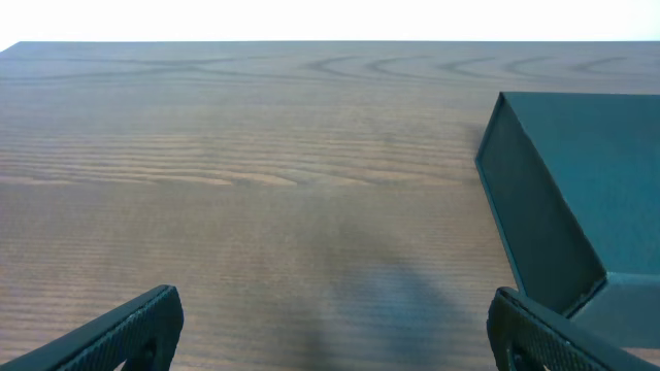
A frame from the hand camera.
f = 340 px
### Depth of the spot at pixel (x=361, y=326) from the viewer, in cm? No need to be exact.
I'd say 23 centimeters.

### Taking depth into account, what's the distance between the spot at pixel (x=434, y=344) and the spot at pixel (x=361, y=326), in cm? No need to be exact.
Straight line: 5 centimeters.

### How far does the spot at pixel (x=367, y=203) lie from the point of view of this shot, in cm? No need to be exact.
The spot at pixel (x=367, y=203) sits about 31 centimeters away.

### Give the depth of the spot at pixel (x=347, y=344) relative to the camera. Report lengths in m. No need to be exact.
0.22 meters, roughly.

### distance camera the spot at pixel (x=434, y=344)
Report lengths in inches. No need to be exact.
9 inches or so.

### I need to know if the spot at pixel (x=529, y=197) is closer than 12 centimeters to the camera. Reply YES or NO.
NO.

